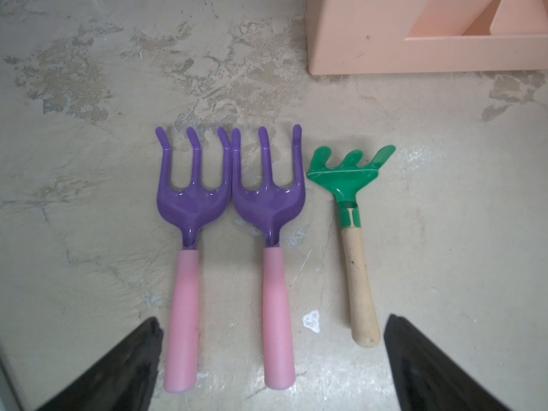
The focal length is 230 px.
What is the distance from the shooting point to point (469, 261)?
0.213 metres

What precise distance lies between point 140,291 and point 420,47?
13.35 inches

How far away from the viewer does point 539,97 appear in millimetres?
239

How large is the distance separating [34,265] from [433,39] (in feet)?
1.386

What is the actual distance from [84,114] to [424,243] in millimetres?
375

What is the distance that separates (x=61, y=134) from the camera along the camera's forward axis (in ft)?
0.817

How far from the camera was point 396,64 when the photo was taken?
23.3 centimetres

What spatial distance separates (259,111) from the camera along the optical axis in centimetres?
24.9

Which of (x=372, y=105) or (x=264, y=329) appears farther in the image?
(x=372, y=105)

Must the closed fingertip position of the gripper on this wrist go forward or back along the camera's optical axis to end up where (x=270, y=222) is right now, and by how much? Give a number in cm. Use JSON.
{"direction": "forward", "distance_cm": 11.7}

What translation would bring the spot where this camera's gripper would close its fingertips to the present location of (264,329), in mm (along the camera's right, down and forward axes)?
(-10, 48, 97)

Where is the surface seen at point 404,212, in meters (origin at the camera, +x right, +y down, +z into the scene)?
(0.128, 0.006, 0.223)

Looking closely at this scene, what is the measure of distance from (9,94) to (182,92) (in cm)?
19.6

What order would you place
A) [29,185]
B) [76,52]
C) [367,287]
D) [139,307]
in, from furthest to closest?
[76,52] → [29,185] → [139,307] → [367,287]

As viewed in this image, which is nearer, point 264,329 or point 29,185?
point 264,329

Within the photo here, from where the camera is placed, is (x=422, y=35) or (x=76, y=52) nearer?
(x=422, y=35)

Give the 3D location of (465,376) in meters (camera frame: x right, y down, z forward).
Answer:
(0.054, 0.045, 0.065)

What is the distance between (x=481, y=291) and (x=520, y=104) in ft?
0.628

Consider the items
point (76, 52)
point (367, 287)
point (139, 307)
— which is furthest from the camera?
point (76, 52)

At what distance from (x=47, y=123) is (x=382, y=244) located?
0.371 m

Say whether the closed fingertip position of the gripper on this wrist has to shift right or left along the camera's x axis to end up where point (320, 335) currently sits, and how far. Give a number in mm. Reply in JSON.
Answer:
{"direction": "right", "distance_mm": 39}

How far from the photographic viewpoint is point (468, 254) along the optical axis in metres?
0.214

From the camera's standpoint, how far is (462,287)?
0.210 m

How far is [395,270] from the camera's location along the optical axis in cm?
21.4

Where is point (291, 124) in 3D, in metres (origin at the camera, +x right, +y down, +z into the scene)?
(0.019, -0.081, 0.245)

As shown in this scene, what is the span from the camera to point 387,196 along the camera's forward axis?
0.227m

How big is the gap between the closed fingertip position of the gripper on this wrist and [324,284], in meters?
0.127
